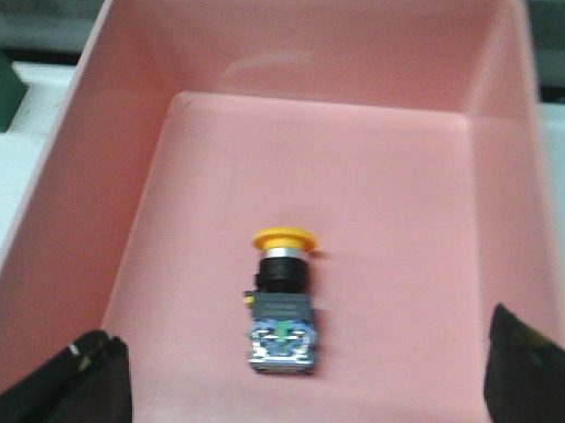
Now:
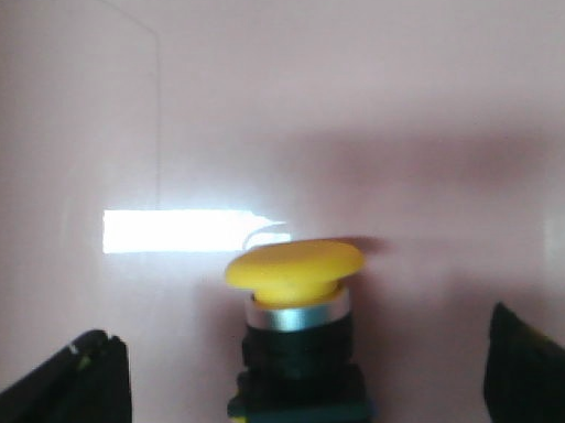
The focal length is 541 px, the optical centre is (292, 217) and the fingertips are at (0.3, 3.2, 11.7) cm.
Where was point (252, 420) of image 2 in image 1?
[257, 296]
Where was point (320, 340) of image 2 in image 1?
[293, 265]
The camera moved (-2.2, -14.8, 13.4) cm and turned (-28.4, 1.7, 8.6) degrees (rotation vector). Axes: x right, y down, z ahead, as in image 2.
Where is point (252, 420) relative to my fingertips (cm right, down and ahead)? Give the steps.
Match in image 1: (257, 296)
Lens distortion: small
Corrected for the turn = (257, 296) rotated by (28.4, -1.7, -8.6) degrees = (230, 26)
Disparity in y = 26 − 420 = -394 px
Pixels from centre = 26 − 217 = -191 px
Depth = (focal length × move down − pixels from centre × move ahead) / disparity = (541 × (-14.8) − (-191) × 13.4) / (-394) = (-8006.8 − (-2559.4)) / (-394) = -5447.4 / (-394) = 13.8 cm
Right of the camera = (x − centre x) × depth / focal length = (252 − 292) × 13.8 / 541 = -1.0 cm
Down from the camera = (y − centre y) × depth / focal length = (420 − 217) × 13.8 / 541 = 5.2 cm
Offset = (right, down, depth) − fingertips = (-1.0, 5.2, 13.8) − (0.3, 3.2, 11.7) = (-1.3, 2.0, 2.1) cm
If I closed now, would that point be between the fingertips? no
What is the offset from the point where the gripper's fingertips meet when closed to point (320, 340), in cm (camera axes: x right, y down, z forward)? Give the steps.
Match in image 1: (293, 265)
Lens distortion: small
Corrected for the turn = (293, 265) rotated by (28.4, -1.7, -8.6) degrees = (262, -15)
Disparity in y = -15 − 340 = -355 px
Pixels from centre = -15 − 217 = -232 px
Depth = (focal length × move down − pixels from centre × move ahead) / disparity = (541 × (-14.8) − (-232) × 13.4) / (-355) = (-8006.8 − (-3108.8)) / (-355) = -4898 / (-355) = 13.8 cm
Right of the camera = (x − centre x) × depth / focal length = (320 − 292) × 13.8 / 541 = 0.7 cm
Down from the camera = (y − centre y) × depth / focal length = (340 − 217) × 13.8 / 541 = 3.1 cm
Offset = (right, down, depth) − fingertips = (0.7, 3.1, 13.8) − (0.3, 3.2, 11.7) = (0.4, -0.1, 2.1) cm
If I closed now, would that point be between the fingertips? no
